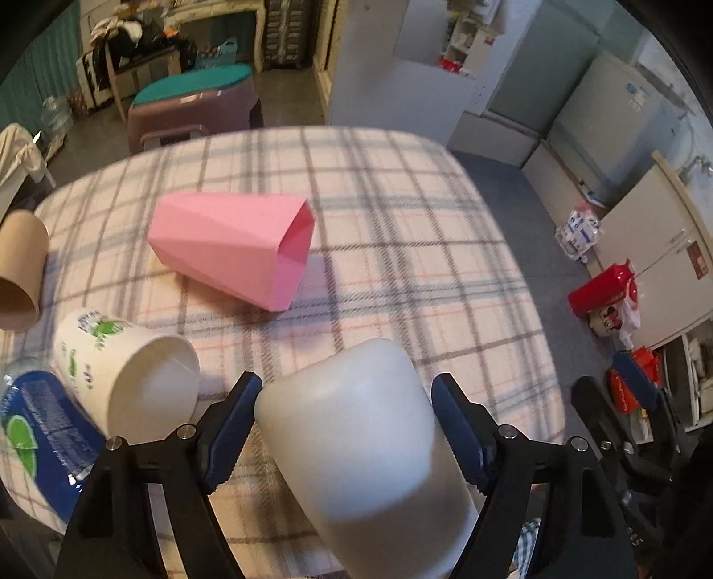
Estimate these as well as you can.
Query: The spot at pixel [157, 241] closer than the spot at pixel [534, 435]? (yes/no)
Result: Yes
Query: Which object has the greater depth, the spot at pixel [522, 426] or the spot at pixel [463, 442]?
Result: The spot at pixel [522, 426], I'd say.
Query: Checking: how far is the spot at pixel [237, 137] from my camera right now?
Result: Around 24.4 centimeters.
